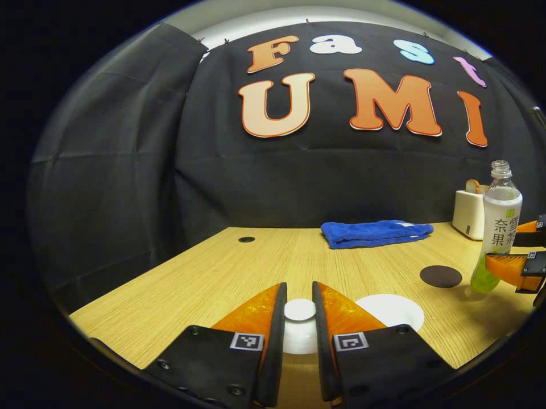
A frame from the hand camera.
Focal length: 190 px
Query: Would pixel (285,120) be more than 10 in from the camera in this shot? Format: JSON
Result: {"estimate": true}
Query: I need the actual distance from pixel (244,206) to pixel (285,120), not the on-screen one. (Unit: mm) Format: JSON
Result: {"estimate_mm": 455}
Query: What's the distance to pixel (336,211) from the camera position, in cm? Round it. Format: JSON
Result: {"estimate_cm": 71}
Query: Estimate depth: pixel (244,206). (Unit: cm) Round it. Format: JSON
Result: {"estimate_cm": 82}
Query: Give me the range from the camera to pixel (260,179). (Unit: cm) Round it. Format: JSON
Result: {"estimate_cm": 76}
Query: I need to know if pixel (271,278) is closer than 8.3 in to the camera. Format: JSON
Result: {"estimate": false}
